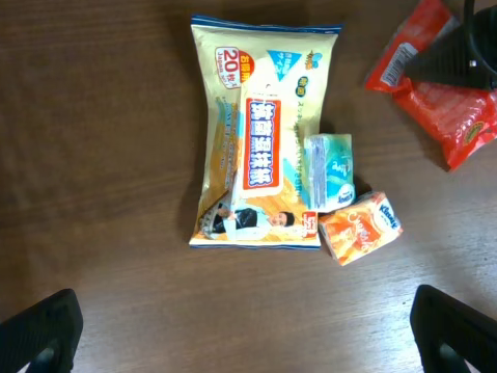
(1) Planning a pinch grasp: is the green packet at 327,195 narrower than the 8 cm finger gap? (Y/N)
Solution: Y
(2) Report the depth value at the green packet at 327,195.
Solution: 31.8 cm
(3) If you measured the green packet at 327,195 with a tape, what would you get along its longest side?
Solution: 7.2 cm
